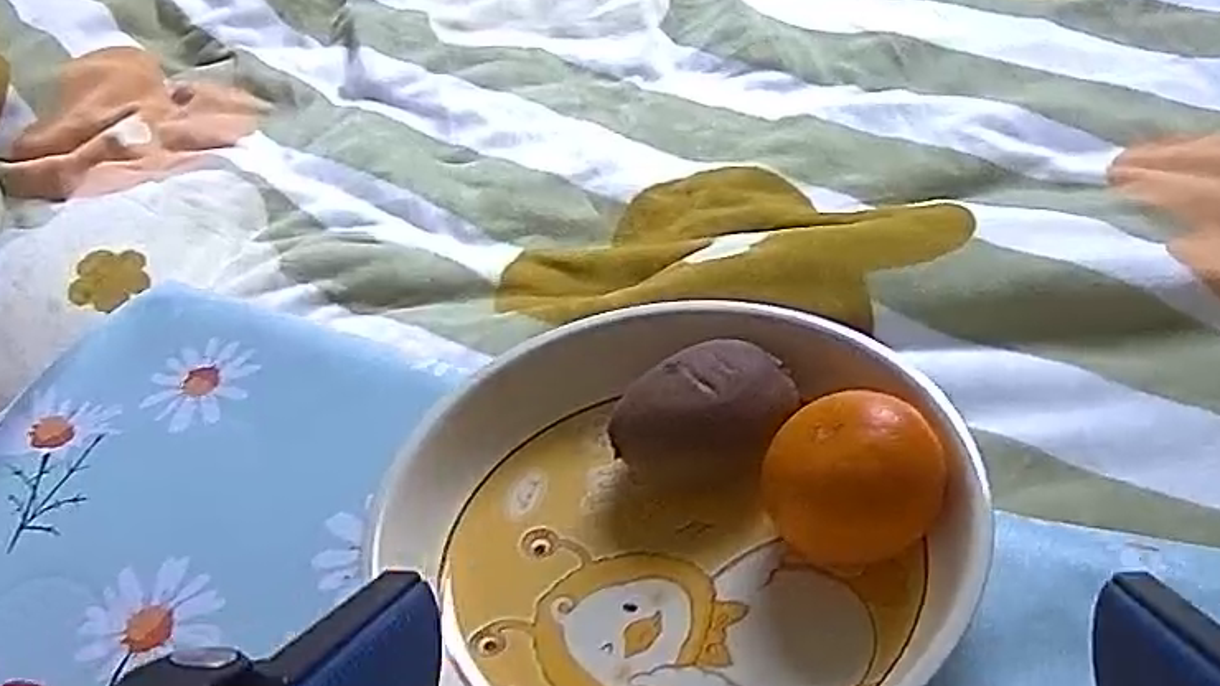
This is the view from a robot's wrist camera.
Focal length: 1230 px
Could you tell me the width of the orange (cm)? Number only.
5.7

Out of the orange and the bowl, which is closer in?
orange

